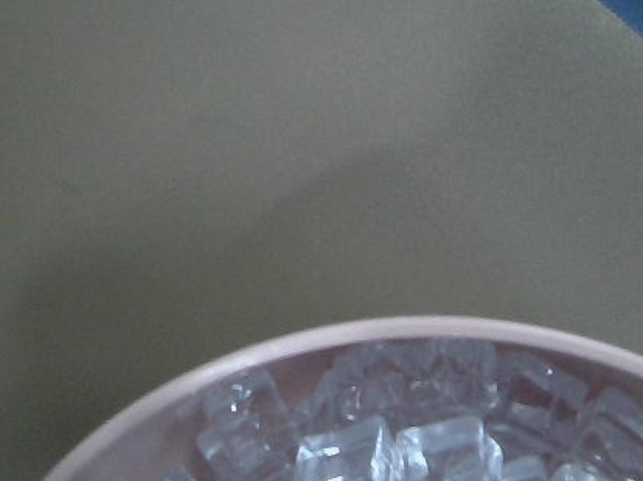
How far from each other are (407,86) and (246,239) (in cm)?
7.0

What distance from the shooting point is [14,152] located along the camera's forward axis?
0.765 ft

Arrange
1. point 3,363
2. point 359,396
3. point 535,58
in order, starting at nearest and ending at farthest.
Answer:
point 359,396
point 535,58
point 3,363

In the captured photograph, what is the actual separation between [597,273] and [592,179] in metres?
0.030

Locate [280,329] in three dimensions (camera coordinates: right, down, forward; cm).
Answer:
(-1.3, 2.9, 23.1)

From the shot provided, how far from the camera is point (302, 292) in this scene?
0.230 meters

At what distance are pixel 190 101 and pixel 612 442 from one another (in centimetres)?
15.6

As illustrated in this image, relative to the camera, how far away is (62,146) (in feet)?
0.760

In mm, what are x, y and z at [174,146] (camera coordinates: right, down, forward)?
(-46, -30, 229)

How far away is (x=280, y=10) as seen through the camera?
22.2cm

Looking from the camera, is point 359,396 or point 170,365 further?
point 170,365

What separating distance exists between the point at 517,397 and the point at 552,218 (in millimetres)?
66

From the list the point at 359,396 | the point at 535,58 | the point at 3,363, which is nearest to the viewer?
the point at 359,396

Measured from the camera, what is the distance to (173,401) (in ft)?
0.446

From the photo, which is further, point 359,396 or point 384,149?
point 384,149

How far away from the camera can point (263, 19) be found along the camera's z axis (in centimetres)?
22.3

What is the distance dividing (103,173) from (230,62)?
0.177ft

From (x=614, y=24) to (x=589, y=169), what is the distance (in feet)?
0.146

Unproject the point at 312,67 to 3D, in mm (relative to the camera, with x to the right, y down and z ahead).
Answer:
(-3, -54, 223)

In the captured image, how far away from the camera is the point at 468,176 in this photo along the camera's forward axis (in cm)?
22.2

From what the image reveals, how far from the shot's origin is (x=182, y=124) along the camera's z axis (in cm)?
22.8

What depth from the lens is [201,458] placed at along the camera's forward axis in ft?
0.623

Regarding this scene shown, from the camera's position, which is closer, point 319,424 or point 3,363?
point 319,424
